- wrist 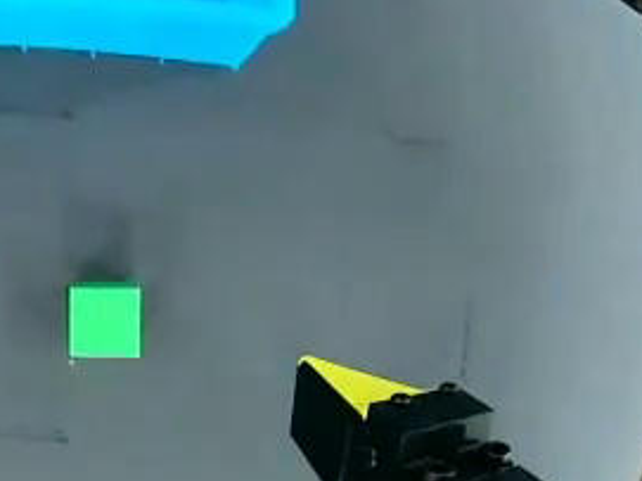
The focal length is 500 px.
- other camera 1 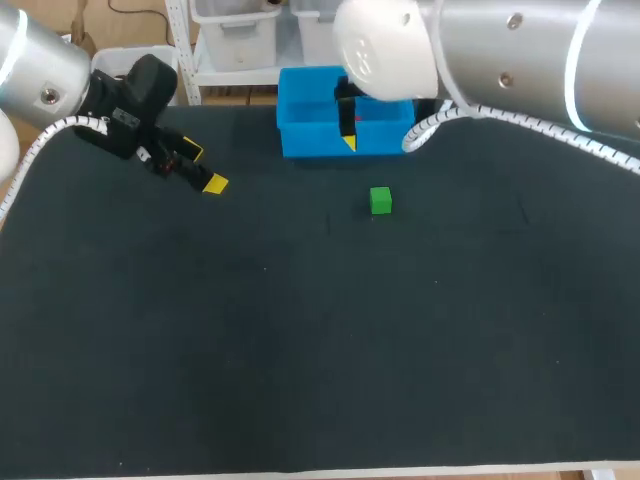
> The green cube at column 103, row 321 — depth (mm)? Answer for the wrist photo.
186
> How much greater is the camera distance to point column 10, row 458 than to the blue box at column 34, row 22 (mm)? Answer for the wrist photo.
29
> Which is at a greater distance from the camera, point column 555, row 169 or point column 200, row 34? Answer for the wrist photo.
point column 555, row 169
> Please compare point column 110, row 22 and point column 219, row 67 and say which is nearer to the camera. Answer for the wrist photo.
point column 110, row 22
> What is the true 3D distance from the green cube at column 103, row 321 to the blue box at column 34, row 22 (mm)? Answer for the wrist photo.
128
